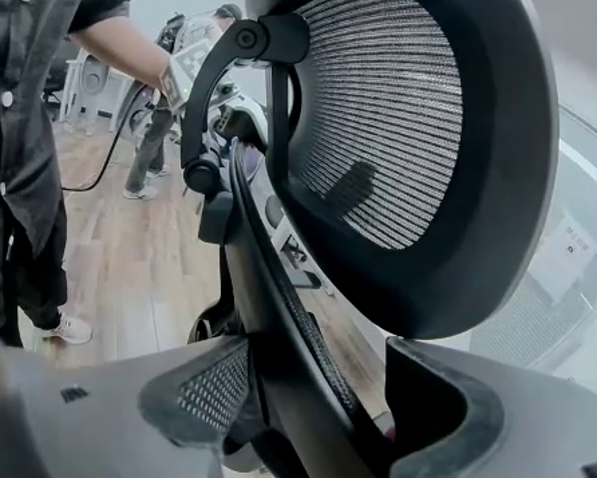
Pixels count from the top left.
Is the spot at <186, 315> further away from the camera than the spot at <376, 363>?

no

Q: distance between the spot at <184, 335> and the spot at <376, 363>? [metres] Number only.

1.35

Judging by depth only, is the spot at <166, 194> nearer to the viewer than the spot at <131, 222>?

no

